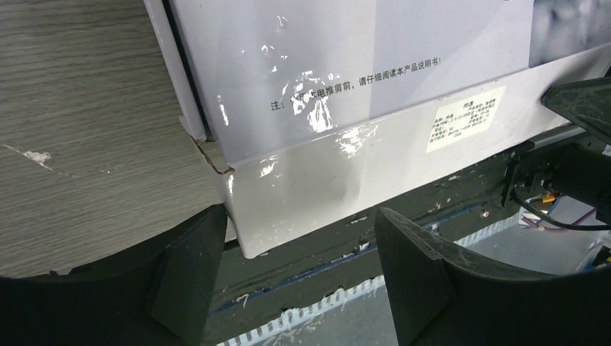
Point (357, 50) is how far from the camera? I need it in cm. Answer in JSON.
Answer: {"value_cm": 12.4}
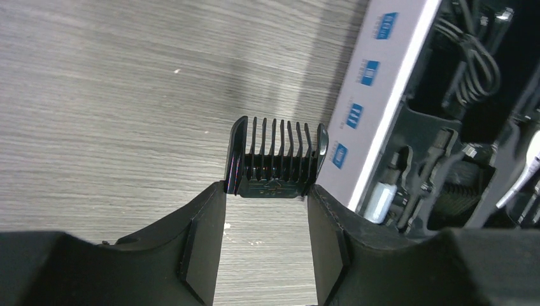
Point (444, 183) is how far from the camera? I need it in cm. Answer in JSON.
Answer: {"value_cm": 21.2}
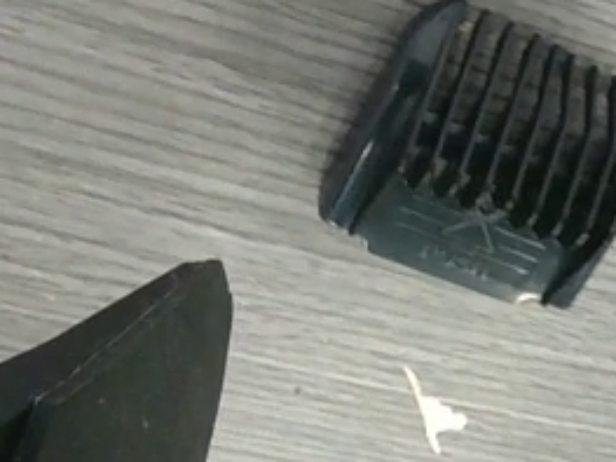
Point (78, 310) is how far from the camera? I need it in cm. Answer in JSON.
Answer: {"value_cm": 19.2}
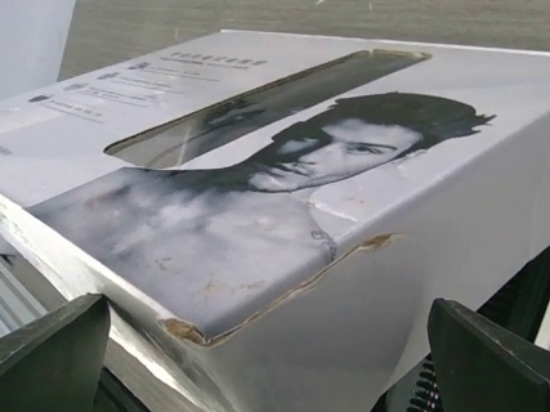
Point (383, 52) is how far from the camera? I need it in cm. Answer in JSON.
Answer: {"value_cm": 26.9}
